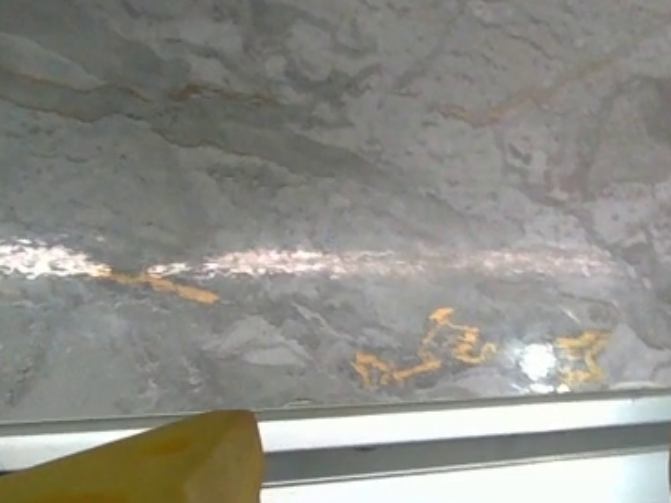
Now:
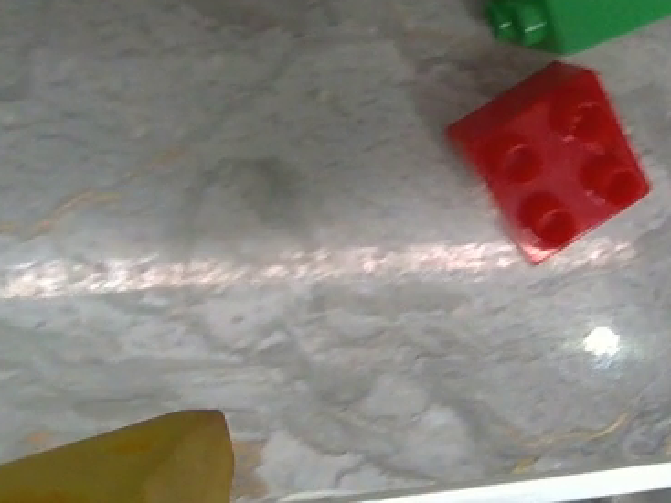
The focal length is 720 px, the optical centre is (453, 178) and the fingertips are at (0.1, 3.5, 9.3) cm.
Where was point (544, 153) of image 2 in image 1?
out of view
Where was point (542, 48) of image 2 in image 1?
out of view
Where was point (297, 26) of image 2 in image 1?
out of view
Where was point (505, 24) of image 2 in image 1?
out of view
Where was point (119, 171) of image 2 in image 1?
[558, 74]
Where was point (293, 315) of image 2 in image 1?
[655, 218]
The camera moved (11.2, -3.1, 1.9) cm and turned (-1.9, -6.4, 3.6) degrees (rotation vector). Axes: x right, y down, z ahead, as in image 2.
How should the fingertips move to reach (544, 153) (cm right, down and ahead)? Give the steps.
Same point in image 1: out of view, so can't triangulate
Depth by eye ~ 14.7 cm
Right of the camera = (x - centre x) * depth / focal length = (544 - 453) * 14.7 / 720 = 1.9 cm
Down from the camera = (y - centre y) * depth / focal length = (153 - 178) * 14.7 / 720 = -0.5 cm
From the fingertips = (right, down, depth) - fingertips = (1.9, -0.5, 14.7) - (0.1, 3.5, 9.3) = (1.8, -4.0, 5.4) cm
Is that point where the fingertips would close? no
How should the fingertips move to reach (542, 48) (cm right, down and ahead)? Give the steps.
Same point in image 1: out of view, so can't triangulate
Depth by eye ~ 14.0 cm
Right of the camera = (x - centre x) * depth / focal length = (542 - 453) * 14.0 / 720 = 1.7 cm
Down from the camera = (y - centre y) * depth / focal length = (48 - 178) * 14.0 / 720 = -2.5 cm
From the fingertips = (right, down, depth) - fingertips = (1.7, -2.5, 14.0) - (0.1, 3.5, 9.3) = (1.6, -6.0, 4.7) cm
Is that point where the fingertips would close? no
